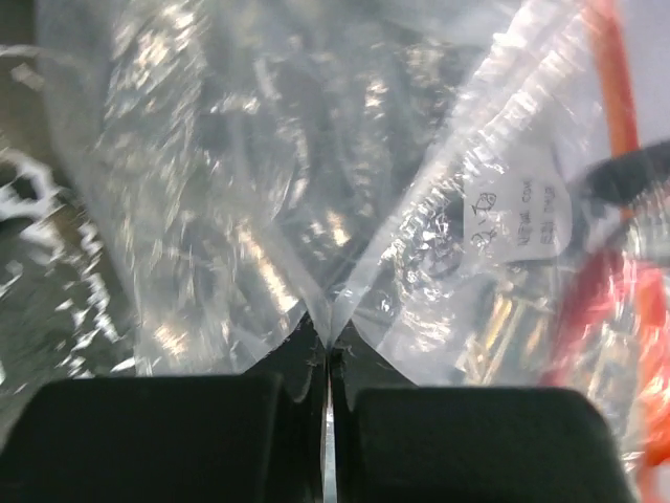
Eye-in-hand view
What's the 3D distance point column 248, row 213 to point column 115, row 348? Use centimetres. About 9.6 centimetres apart.
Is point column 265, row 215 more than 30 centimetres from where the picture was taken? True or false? False
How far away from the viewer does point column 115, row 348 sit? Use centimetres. Point column 115, row 348 sits about 19.5 centimetres away.
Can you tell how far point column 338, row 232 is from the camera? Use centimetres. Estimated at 26.0 centimetres.
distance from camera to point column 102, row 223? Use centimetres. I'd say 17.3 centimetres.
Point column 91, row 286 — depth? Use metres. Somewhere near 0.176 metres.
